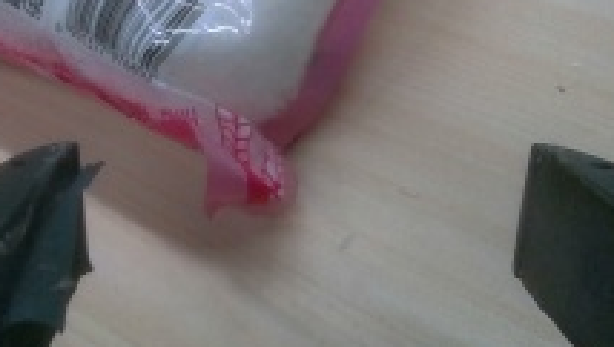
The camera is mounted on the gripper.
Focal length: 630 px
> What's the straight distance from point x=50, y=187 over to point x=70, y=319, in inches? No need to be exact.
Approximately 3 in.
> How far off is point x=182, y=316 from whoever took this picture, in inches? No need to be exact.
Approximately 6 in.
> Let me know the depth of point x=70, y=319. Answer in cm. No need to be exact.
Approximately 14 cm.
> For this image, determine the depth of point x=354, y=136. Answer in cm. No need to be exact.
Approximately 16 cm.
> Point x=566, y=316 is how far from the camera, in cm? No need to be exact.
Approximately 9 cm.
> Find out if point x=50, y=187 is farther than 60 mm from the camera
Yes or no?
Yes.
